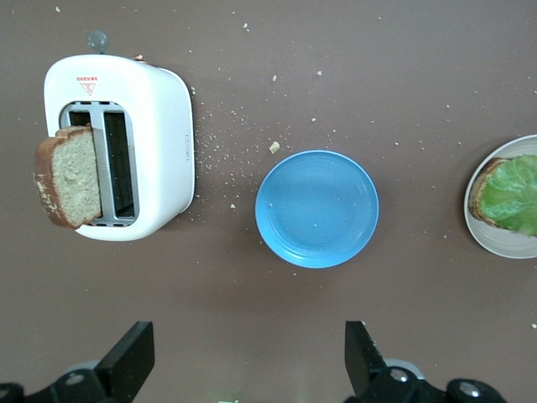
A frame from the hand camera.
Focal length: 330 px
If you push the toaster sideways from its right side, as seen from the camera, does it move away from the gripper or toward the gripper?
away from the gripper

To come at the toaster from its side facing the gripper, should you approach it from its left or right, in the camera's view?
right

